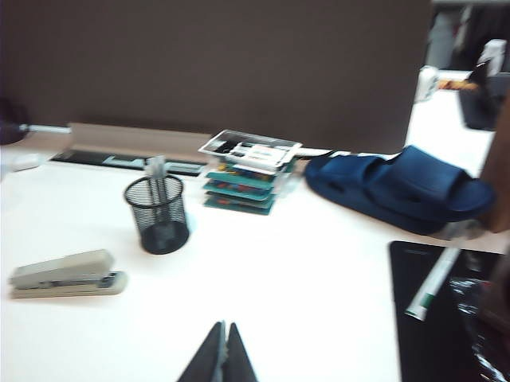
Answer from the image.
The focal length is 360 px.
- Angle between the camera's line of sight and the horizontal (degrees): 34°
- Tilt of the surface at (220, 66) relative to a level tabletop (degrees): 89°
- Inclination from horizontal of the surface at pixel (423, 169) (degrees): 26°
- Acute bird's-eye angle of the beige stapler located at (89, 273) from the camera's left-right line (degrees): 4°
